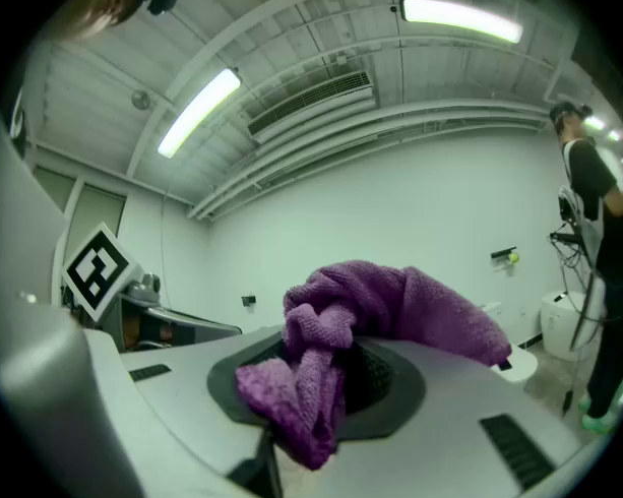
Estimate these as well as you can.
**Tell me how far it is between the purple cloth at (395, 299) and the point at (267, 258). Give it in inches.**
78.9 in.

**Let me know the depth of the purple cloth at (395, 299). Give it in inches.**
3.7 in.

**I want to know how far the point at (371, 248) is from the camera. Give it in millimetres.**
1492 mm.

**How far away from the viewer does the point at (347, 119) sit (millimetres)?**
1260 mm.

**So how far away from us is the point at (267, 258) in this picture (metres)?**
1.992 m.

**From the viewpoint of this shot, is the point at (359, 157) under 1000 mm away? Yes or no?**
No.

